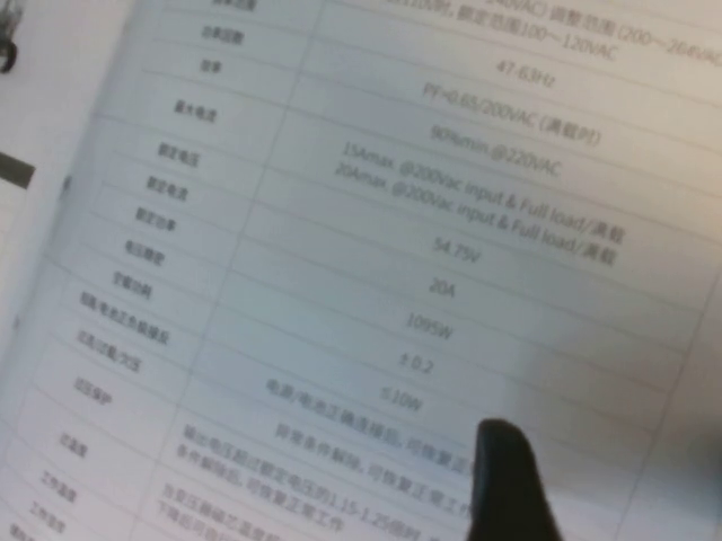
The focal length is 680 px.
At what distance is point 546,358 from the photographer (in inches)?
5.20

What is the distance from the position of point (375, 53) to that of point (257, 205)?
0.140 ft

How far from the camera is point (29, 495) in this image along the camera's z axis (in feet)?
0.57

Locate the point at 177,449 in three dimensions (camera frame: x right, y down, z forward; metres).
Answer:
(-0.041, 0.037, 0.157)

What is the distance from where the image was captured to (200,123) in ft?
0.55

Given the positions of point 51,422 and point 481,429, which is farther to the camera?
point 51,422

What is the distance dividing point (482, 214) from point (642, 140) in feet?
0.11

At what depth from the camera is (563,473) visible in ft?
0.43

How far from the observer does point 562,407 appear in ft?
0.43

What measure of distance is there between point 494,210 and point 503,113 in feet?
0.07

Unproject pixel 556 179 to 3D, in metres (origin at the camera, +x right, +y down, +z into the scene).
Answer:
(0.039, -0.021, 0.135)

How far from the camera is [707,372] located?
123mm

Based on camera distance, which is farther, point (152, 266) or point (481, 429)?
point (152, 266)

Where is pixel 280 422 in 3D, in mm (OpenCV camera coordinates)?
(-17, 30, 148)

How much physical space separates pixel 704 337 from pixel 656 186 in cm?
2.9

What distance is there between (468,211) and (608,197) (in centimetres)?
2.7

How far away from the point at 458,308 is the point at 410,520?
1.71 inches

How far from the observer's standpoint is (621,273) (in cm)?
13.0

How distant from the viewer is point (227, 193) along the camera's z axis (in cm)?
16.0

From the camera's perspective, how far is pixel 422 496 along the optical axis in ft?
0.45

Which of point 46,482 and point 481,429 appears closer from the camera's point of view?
point 481,429
